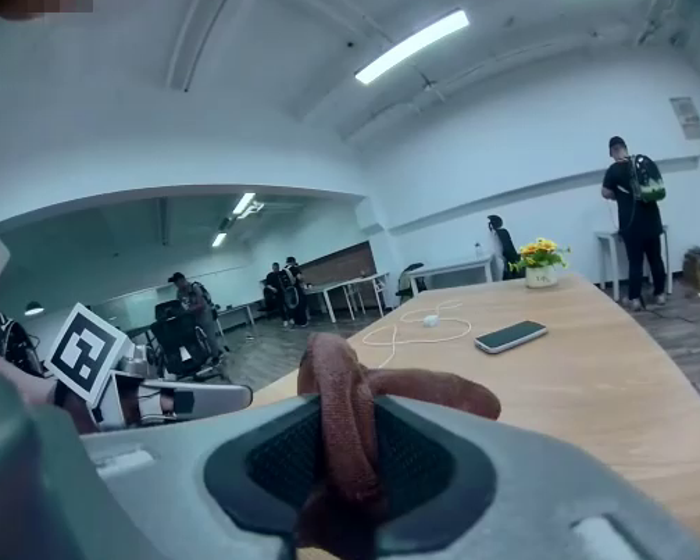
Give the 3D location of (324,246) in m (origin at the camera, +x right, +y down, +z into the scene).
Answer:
(-0.581, -0.755, 4.709)

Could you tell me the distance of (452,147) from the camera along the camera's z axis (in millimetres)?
2527

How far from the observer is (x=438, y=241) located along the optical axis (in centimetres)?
308.2

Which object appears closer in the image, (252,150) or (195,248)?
(252,150)

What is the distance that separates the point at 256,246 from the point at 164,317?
5.191 m

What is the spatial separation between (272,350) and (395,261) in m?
2.509

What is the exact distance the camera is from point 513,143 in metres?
1.997

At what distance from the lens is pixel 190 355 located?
2.019 meters

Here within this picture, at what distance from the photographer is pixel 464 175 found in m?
2.533

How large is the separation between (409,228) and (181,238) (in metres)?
5.669

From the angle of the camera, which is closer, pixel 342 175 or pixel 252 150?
pixel 252 150

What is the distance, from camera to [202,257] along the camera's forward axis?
5069 mm

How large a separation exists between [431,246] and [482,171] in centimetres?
132.2

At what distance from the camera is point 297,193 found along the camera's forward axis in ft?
8.846

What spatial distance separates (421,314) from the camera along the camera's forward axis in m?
0.761

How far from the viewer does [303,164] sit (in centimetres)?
259.9

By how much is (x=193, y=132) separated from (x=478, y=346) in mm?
2769

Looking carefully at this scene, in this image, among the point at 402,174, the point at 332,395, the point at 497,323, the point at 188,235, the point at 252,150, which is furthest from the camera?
the point at 188,235

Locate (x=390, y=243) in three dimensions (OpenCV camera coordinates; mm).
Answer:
(702, -624, 3551)

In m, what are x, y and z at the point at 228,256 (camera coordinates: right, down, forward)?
(-3.317, -0.668, 5.297)

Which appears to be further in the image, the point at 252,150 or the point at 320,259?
the point at 320,259

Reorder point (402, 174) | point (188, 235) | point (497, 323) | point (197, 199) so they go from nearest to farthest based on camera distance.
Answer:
point (497, 323), point (402, 174), point (197, 199), point (188, 235)

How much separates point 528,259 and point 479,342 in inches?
19.37
